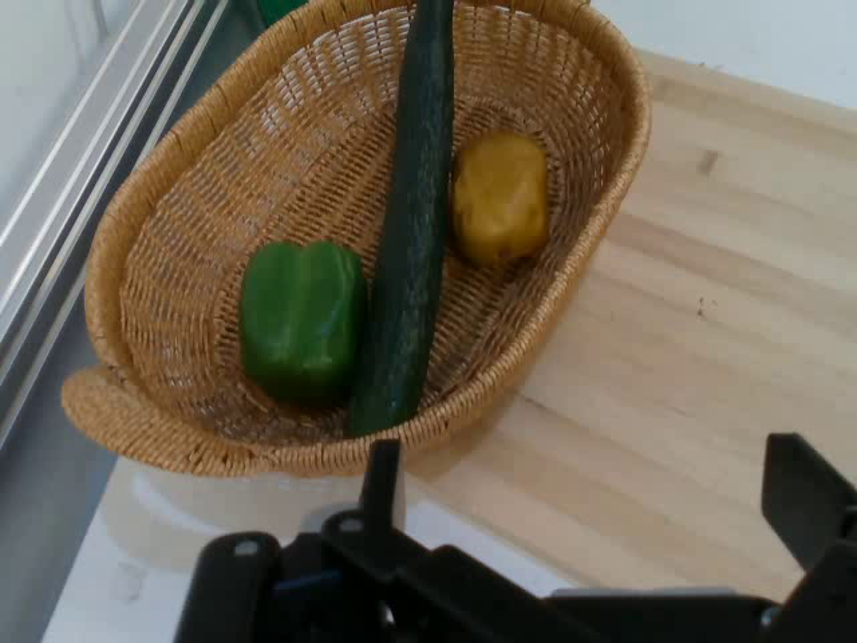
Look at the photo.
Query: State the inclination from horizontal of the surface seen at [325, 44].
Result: Roughly 71 deg.
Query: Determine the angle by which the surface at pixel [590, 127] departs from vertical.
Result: Roughly 44 deg.
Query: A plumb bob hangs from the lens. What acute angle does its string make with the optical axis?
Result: Roughly 36 deg.
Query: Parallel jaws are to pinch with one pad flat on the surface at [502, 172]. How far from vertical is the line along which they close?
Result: Roughly 5 deg.
